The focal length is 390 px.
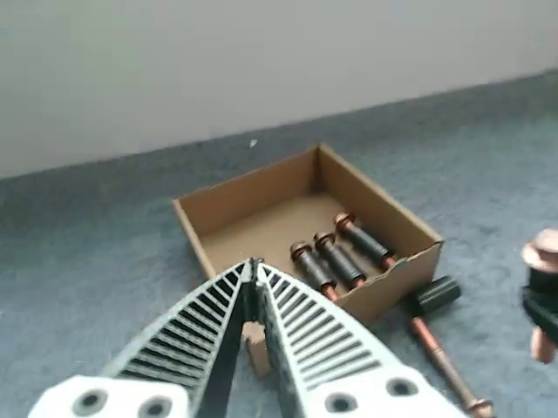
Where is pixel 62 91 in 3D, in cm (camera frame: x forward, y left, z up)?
(42.5, 23.3, 12.6)

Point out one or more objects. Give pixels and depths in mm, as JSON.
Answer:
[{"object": "carpet", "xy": [87, 261], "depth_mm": 361}, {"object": "loose bolt", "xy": [445, 361], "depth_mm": 249}]

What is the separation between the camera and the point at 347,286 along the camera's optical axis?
0.302m

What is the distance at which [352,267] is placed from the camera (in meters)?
0.301

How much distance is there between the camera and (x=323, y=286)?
295 millimetres

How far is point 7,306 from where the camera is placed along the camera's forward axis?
33.1cm

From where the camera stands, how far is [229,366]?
10.0cm

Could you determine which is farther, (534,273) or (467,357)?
(467,357)

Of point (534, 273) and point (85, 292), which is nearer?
point (534, 273)

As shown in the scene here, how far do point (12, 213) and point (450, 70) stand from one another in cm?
54.7

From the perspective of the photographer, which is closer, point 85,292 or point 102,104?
point 85,292

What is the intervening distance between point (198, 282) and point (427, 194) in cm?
22.9

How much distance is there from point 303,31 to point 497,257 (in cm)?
30.3

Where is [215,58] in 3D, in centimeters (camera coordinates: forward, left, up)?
(43.6, 6.9, 16.6)

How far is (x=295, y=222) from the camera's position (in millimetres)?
368

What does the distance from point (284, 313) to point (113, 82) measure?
1.340ft

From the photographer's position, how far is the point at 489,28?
1.583 ft

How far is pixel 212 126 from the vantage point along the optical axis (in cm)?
48.8
